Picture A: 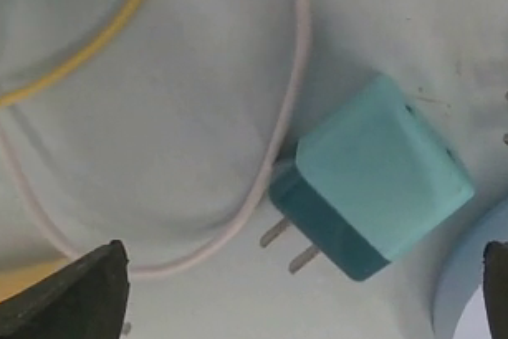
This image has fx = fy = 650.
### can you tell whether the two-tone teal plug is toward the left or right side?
Right.

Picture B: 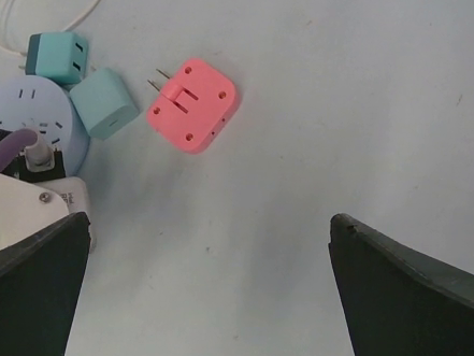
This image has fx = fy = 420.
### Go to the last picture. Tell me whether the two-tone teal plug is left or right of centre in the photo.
Left.

